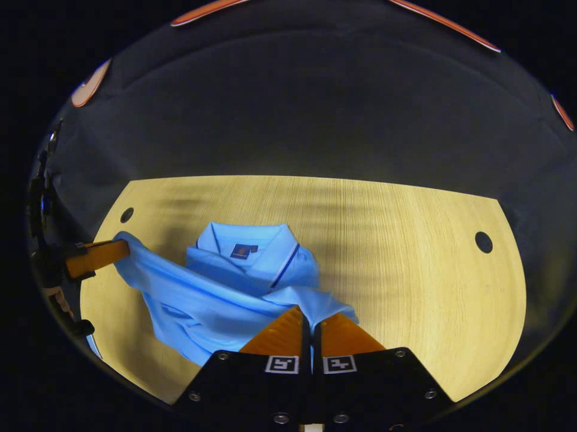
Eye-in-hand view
[request] How far away from the viewer does the surface at x=395, y=207 sit? Reply in plain English.
[reply] The camera sees the surface at x=395, y=207 at a depth of 32.6cm.
[request] Along the viewing direction, how far away is the surface at x=336, y=188? Reply in plain English.
[reply] From the viewpoint of this photo, the surface at x=336, y=188 is 37.4cm away.
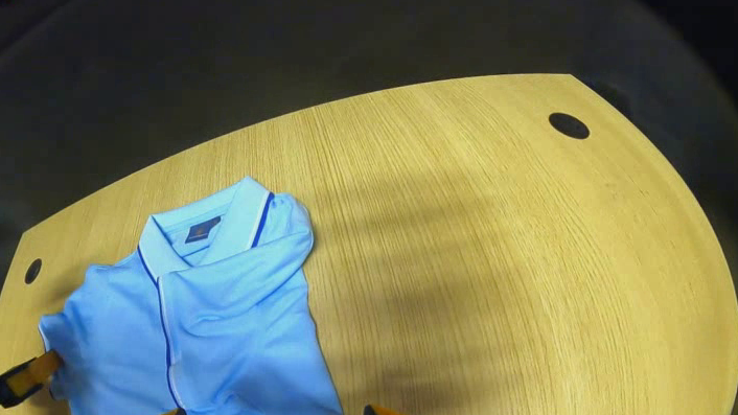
[request] How far away from the viewer does the surface at x=507, y=289 sit? Reply in plain English.
[reply] The camera sees the surface at x=507, y=289 at a depth of 24.2cm.
[request] Along the viewing direction, how far away is the surface at x=313, y=47? Reply in plain English.
[reply] From the viewpoint of this photo, the surface at x=313, y=47 is 37.2cm away.
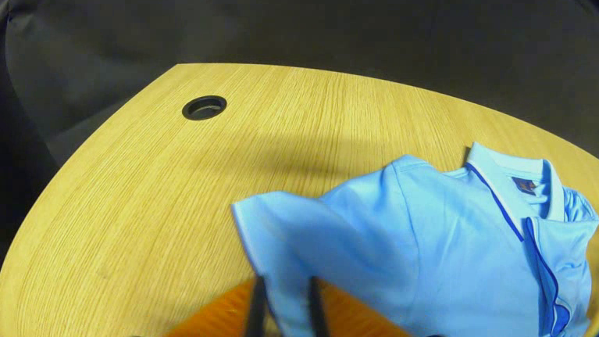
[request] How far away from the viewer does the surface at x=299, y=313 sit? Reply in plain English.
[reply] The camera sees the surface at x=299, y=313 at a depth of 12.5cm.
[request] Along the viewing direction, how far away is the surface at x=279, y=59? Reply in plain English.
[reply] From the viewpoint of this photo, the surface at x=279, y=59 is 38.6cm away.
